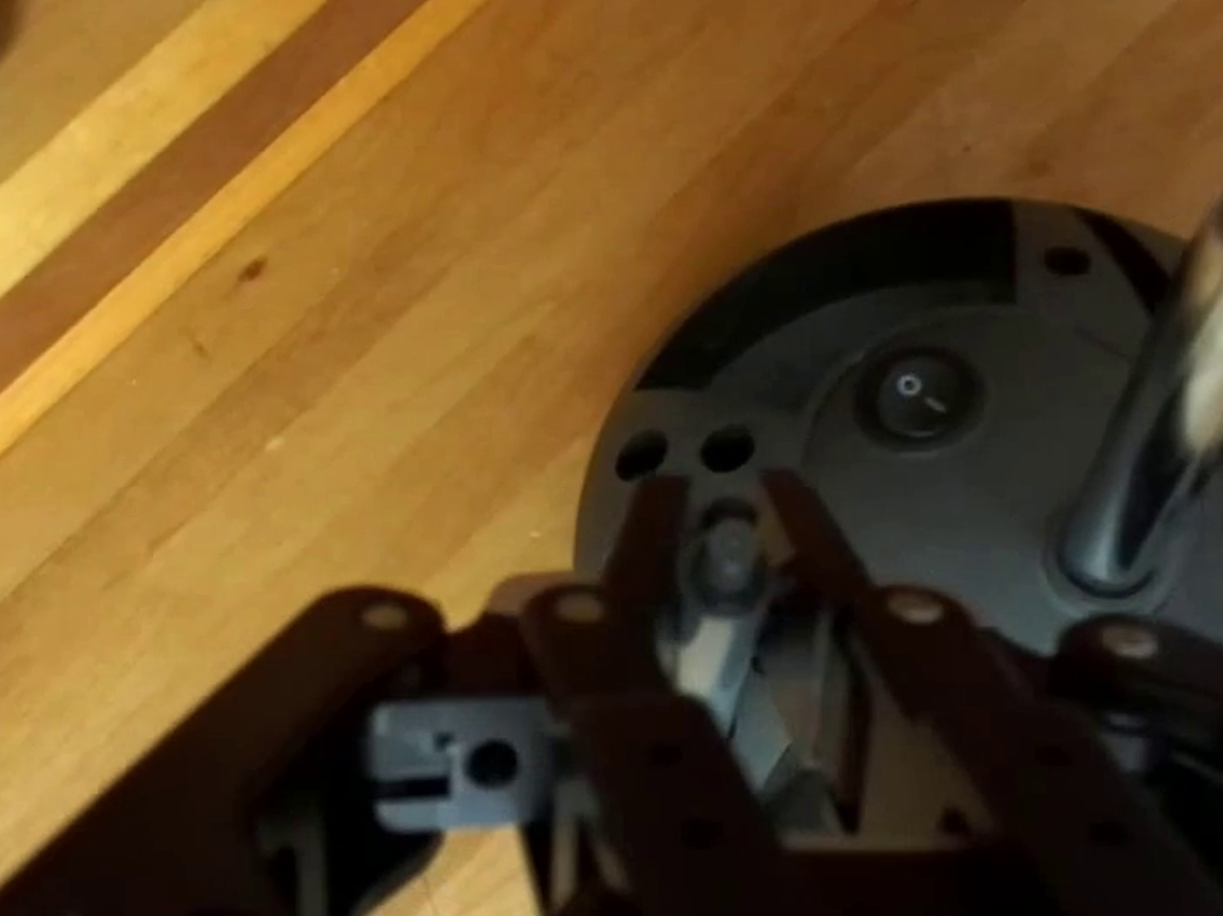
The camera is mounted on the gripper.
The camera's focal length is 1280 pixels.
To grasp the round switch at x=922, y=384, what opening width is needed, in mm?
20 mm

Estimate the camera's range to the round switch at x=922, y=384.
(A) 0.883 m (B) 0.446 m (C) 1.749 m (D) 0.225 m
(D)

